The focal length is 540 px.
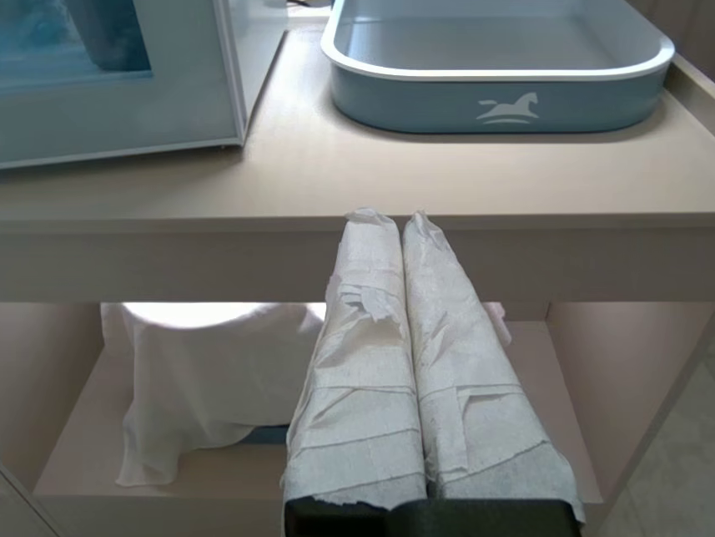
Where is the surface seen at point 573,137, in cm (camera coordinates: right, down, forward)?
(20.2, -12.3, 51.1)

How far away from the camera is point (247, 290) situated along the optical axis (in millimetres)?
486

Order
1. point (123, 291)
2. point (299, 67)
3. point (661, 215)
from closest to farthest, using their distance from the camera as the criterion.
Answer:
point (661, 215), point (123, 291), point (299, 67)

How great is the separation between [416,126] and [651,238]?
226 mm

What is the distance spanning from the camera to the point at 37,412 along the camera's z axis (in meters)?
0.789

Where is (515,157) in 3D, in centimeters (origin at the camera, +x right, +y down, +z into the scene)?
(14.0, -9.9, 48.5)

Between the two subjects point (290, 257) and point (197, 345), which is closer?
point (290, 257)

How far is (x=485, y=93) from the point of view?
1.613ft

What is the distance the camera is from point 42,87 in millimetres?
453

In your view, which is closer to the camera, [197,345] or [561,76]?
[561,76]

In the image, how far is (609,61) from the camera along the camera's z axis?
0.624 meters

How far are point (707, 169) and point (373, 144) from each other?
0.947 ft

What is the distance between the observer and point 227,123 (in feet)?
1.558

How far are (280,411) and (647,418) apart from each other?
465 mm

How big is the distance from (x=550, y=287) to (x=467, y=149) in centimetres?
14.5

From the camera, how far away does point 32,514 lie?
31.99 inches

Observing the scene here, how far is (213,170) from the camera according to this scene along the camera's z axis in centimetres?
47.8

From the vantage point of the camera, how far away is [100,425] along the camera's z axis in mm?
856

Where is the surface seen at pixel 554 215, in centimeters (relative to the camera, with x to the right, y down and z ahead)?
(15.1, -4.0, 42.0)

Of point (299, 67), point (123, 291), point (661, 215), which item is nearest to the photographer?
point (661, 215)

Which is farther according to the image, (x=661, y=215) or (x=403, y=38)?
(x=403, y=38)

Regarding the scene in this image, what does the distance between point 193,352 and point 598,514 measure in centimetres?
61.3

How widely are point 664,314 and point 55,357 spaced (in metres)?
0.848
